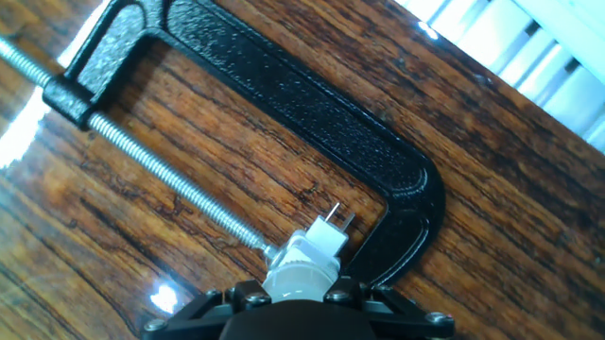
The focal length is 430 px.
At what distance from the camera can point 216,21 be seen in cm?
31.5

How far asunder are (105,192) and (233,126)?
118mm

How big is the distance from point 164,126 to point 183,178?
0.159ft

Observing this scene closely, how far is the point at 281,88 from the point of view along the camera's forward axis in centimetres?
31.5

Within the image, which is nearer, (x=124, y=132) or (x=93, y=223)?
(x=124, y=132)

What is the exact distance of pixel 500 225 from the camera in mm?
324

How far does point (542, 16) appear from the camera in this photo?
308 mm

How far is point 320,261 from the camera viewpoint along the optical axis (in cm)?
29.8

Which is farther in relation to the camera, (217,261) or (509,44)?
(217,261)

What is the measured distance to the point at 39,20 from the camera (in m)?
0.337

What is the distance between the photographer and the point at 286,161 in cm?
33.2

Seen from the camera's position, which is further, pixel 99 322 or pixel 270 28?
pixel 99 322

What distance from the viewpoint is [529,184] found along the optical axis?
0.320 metres

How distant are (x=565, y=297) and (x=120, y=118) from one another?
0.371 metres

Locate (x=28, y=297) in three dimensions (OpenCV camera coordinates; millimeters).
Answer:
(-232, 111, 359)

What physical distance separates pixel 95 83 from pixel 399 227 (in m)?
0.250

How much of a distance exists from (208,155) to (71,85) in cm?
11.0

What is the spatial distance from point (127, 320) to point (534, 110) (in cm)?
35.9

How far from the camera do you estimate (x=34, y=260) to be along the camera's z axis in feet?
1.166

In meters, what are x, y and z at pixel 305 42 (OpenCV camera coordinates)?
(0.000, -0.094, 0.323)

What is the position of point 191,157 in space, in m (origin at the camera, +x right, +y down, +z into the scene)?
(-0.090, -0.007, 0.337)
